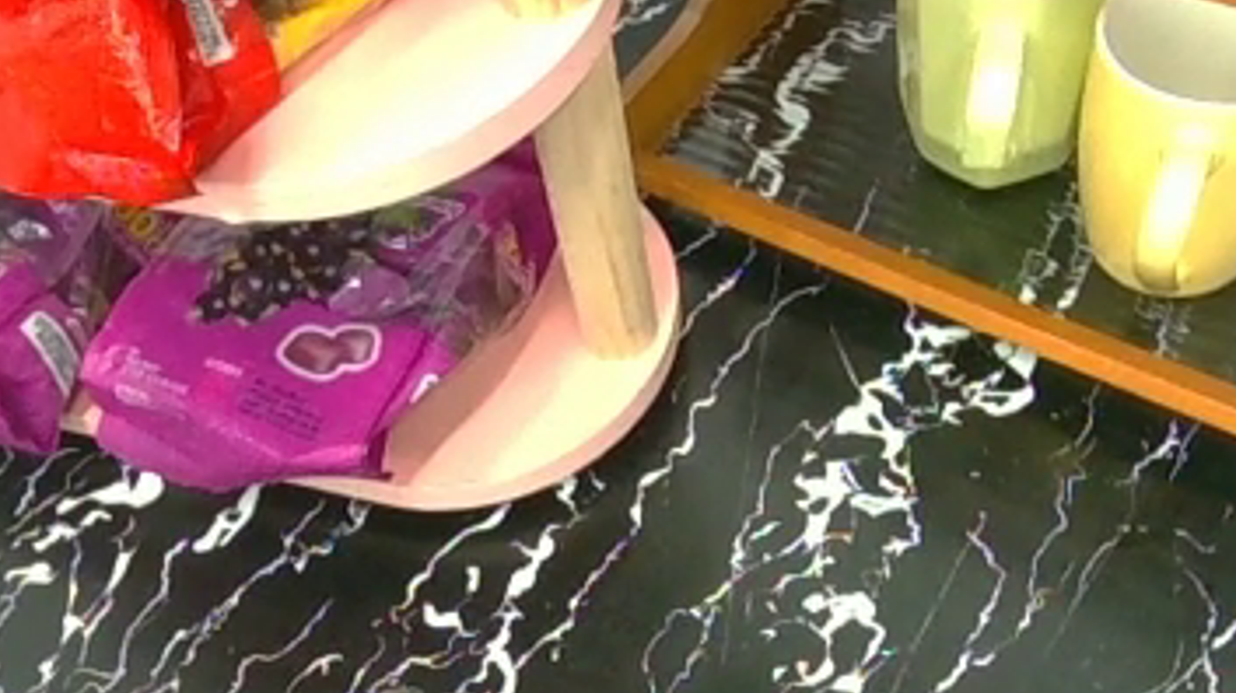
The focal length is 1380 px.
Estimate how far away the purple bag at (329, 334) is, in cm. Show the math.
True size ≈ 17.1 cm
Opposite edges: (84, 378), (525, 299)
Size in the image = √((525 − 84)² + (378 − 299)²) = 448 px
Distance from the camera = focal length × true size ÷ size in the image = 1380 × 17.1 ÷ 448 = 52.7 cm
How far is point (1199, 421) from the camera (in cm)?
49.8
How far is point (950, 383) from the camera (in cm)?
53.2
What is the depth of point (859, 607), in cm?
49.4
